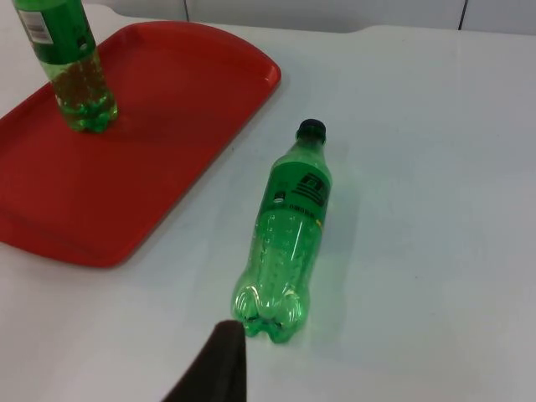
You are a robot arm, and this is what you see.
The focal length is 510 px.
Prompt: Can the hand, opened 10 centimeters, get around the green plastic bottle? Answer yes or no.
Response: Yes.

Prompt: The green plastic bottle — depth? (in cm) Round it.
Response: ~43 centimeters.

Prompt: Find the distance between the black cap and the camera. (in cm) Round it.
Response: ~53 centimeters.

